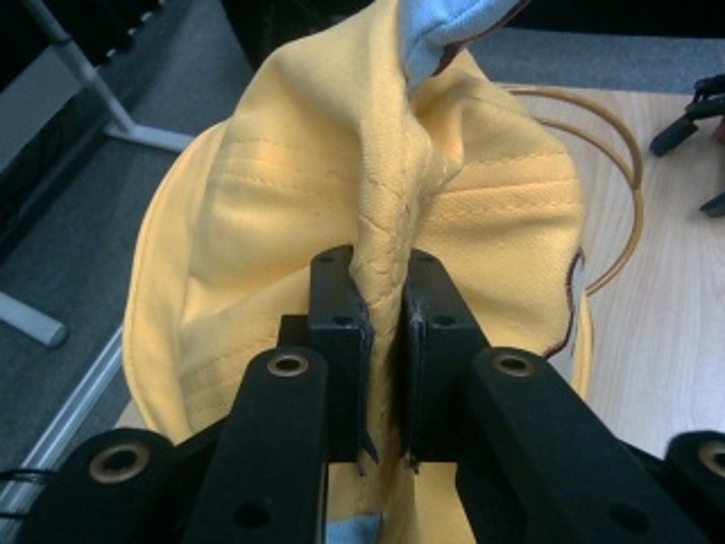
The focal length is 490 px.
- Where along the depth axis is the surface at column 12, row 218, counting from the camera?
A. 3.54 meters B. 1.65 meters
- B
- From this vantage point, how far off is the surface at column 275, row 157?
A. 0.07 meters B. 0.13 meters
- B
- Could you check which is nearer to the camera, the surface at column 23, row 223 or the surface at column 100, row 406?
A. the surface at column 23, row 223 B. the surface at column 100, row 406
- B
- Say which is more distant from the camera: the surface at column 173, row 94 or the surface at column 689, row 48.
A. the surface at column 173, row 94 B. the surface at column 689, row 48
- A
- Please report the distance between the lens and the surface at column 334, row 286.
A. 0.09 meters B. 0.05 meters
- A
- what is distance between the surface at column 12, row 218 and the surface at column 173, row 94
A. 0.74 meters B. 1.32 meters
- A
